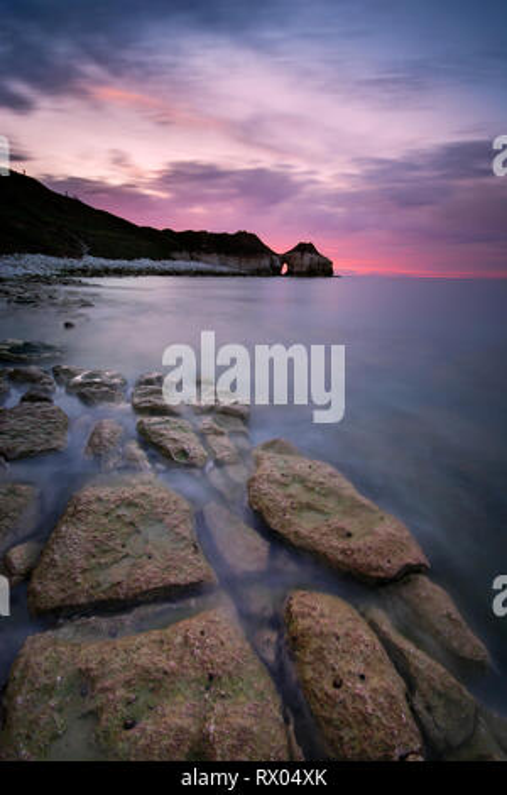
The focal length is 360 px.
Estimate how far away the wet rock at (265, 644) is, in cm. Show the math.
Endpoints: (268, 627), (268, 666)
Real size ≈ 18.4 cm
Size in the image = 666 − 627 = 39 px
Distance = focal length × real size / size in the image = 360 × 18.4 / 39 = 169.8 cm
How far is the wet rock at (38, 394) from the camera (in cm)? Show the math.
Endpoints: (20, 397), (52, 397)
Real size ≈ 36.3 cm
Size in the image = 52 − 20 = 32 px
Distance = focal length × real size / size in the image = 360 × 36.3 / 32 = 408.4 cm
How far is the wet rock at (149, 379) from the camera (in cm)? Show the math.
Endpoints: (135, 380), (163, 379)
Real size ≈ 39.0 cm
Size in the image = √((163 − 135)² + (380 − 379)²) = 28 px
Distance = focal length × real size / size in the image = 360 × 39.0 / 28 = 501.4 cm
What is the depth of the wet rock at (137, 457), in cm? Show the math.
Endpoints: (131, 440), (146, 471)
Real size ≈ 29.6 cm
Size in the image = √((146 − 131)² + (471 − 440)²) = 34 px
Distance = focal length × real size / size in the image = 360 × 29.6 / 34 = 313.4 cm
